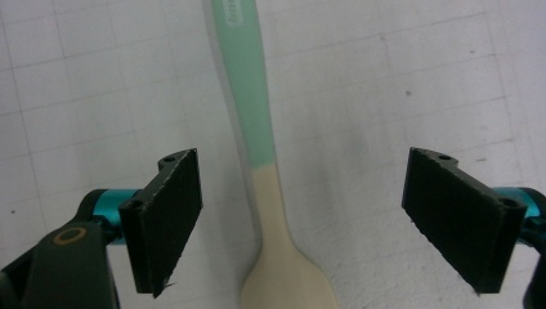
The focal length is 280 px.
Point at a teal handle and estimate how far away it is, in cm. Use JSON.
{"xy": [236, 14], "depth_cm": 12.5}
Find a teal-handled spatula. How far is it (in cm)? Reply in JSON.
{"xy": [287, 285], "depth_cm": 12.4}
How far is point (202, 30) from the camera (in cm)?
12.5
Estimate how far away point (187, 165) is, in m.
0.087
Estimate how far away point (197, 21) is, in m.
0.125
